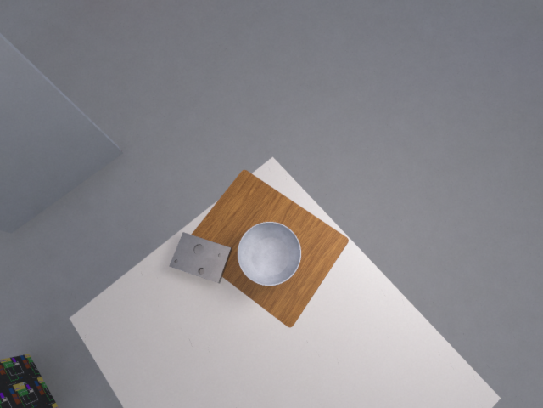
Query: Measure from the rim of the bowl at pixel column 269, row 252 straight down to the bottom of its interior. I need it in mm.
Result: 61
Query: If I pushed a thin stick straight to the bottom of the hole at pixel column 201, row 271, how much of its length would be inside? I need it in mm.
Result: 16
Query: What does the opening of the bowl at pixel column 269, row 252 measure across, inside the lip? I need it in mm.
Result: 156
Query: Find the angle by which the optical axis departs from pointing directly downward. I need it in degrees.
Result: 17
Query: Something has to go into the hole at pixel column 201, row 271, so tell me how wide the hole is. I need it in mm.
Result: 17
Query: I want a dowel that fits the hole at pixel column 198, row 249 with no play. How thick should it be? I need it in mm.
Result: 29
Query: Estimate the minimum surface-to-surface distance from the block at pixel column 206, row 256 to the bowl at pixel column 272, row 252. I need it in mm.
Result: 34
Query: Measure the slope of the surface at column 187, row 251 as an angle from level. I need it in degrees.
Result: 0
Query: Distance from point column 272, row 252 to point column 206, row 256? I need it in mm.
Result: 177
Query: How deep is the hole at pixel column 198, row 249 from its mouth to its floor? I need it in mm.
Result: 11
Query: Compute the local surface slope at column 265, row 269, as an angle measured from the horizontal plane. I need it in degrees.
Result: 0
